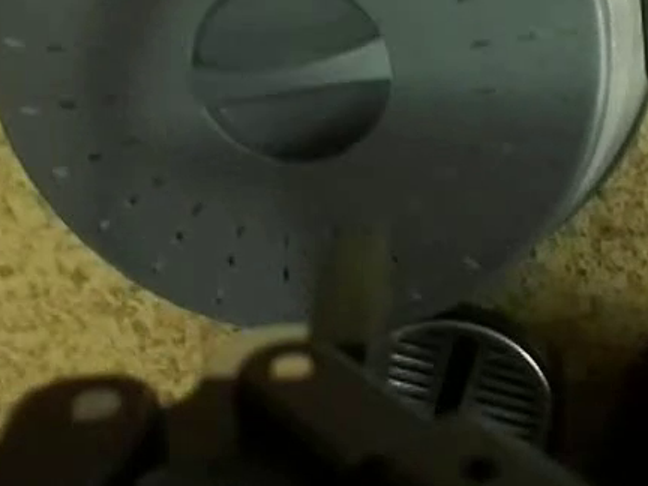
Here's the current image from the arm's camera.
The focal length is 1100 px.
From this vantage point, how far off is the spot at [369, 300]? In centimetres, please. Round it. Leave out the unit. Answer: 13
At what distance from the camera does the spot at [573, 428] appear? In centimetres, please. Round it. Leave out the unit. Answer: 51
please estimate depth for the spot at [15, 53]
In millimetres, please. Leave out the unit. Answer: 384
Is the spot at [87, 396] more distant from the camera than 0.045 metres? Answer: yep
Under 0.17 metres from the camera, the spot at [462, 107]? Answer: nope
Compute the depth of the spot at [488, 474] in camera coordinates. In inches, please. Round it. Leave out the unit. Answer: 4
